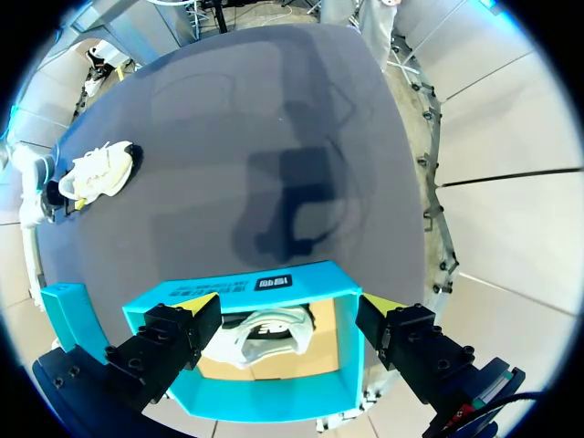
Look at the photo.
Question: Say the depth of the table at <201, 173>. Answer in a sentence.
Answer: The depth is 33.9 centimeters.

Question: which one closer to camera, the point at <283, 275> or the point at <360, 349>? Tell me briefly.
Answer: The point at <360, 349>, it seems.

Question: Work out how far the point at <208, 257> is from the camera's viewpoint. Answer in a sentence.
Answer: It's 34.7 centimeters away.

Question: Measure the straight-line distance from the point at <208, 257> to the table at <201, 173>. Tell me briefly.
Answer: ~16.4 centimeters

Question: Compute the depth of the point at <332, 381> in camera coordinates. Answer in a sentence.
Answer: The camera is 33.1 centimeters from the point at <332, 381>.

